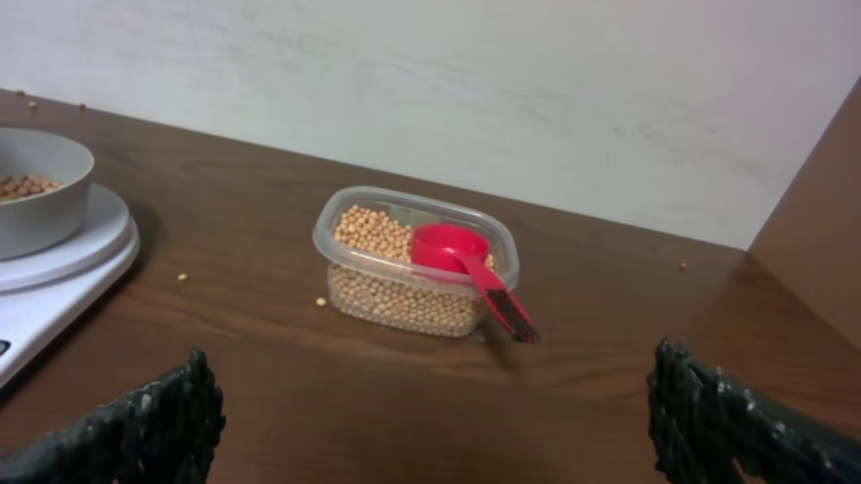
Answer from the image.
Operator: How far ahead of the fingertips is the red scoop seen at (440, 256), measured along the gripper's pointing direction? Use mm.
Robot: 222mm along the approach axis.
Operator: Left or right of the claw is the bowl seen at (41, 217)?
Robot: From what I can see, left.
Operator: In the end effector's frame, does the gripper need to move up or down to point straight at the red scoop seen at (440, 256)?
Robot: It's down in the gripper's frame.
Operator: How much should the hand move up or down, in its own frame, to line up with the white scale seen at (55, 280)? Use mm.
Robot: Go 71mm down.
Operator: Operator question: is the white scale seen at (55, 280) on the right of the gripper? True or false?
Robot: False
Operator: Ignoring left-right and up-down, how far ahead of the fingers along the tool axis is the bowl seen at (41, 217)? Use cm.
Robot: Around 17.1cm forward.
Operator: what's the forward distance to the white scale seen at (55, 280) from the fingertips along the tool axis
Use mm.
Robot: Still 173mm.
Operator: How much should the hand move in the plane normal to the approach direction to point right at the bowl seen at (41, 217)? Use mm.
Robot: Go 235mm left and 25mm down.
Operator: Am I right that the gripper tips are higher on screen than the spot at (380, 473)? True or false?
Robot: True.
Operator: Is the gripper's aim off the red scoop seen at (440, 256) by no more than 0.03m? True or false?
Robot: False
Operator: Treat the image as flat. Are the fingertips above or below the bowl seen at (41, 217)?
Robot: In the image, the fingertips are below the bowl seen at (41, 217).
